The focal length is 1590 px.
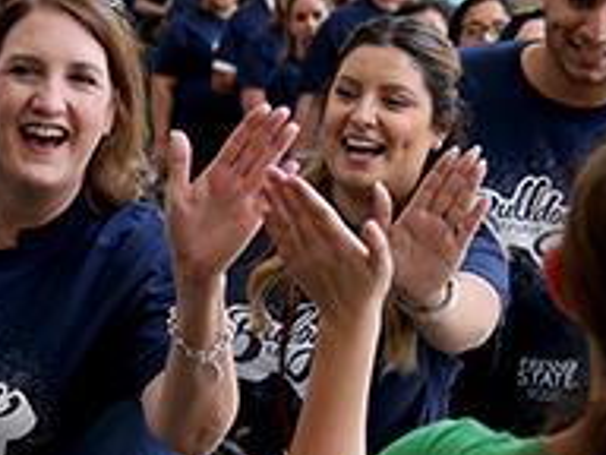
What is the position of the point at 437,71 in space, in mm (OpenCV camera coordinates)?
(236, -279, 2918)

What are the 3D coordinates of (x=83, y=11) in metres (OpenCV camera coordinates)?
(-0.32, -0.32, 2.30)

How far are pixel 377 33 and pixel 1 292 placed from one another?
3.52ft

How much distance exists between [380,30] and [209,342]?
3.82 ft

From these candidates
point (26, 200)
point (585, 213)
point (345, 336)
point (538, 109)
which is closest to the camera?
point (585, 213)

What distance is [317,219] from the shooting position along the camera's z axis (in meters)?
1.64

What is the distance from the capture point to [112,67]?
2.34m

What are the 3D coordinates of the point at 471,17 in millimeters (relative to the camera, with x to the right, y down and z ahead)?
(592, -747, 5841)

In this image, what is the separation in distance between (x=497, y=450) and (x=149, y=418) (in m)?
0.70

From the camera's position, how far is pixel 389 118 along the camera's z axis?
2.81m

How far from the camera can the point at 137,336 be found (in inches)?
83.1

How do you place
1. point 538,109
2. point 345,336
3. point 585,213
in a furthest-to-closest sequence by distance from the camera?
point 538,109
point 345,336
point 585,213

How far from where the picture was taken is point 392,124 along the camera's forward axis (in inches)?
111

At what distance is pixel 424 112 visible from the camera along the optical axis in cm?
286

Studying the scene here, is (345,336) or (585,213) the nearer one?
(585,213)

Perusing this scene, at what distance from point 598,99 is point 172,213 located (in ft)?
5.28

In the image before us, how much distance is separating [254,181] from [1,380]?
50cm

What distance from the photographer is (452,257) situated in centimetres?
207

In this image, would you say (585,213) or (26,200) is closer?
(585,213)

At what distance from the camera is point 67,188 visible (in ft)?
7.34

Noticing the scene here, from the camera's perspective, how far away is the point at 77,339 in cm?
212

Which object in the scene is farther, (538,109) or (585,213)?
(538,109)

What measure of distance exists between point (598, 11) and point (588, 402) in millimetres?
1937
